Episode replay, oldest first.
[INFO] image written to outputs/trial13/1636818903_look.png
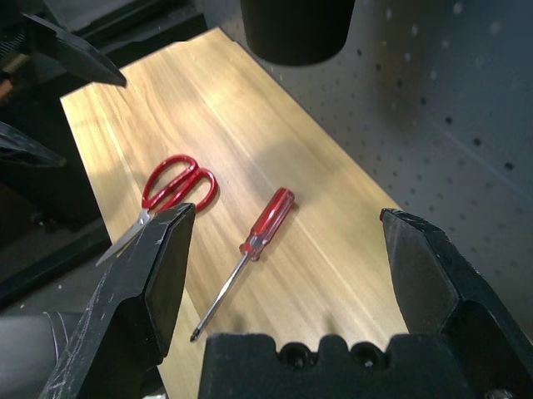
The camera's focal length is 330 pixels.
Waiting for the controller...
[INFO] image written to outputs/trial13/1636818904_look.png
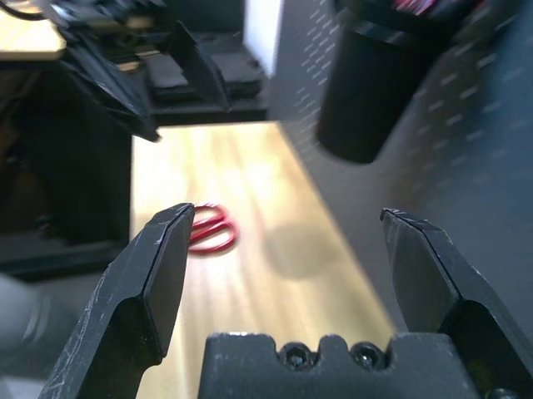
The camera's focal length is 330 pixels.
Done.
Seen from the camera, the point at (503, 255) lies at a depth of two hundred forty-two millimetres.
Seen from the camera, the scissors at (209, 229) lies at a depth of four hundred sixty millimetres.
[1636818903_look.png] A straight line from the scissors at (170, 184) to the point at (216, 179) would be fifty-six millimetres long.
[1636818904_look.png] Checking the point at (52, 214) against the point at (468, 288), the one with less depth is the point at (468, 288).
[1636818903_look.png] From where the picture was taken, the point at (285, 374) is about fifty-five millimetres away.
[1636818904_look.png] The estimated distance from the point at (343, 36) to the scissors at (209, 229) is three hundred eight millimetres.
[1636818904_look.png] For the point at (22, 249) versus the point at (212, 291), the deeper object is the point at (22, 249).
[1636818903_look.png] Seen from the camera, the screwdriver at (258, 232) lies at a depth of three hundred forty-three millimetres.
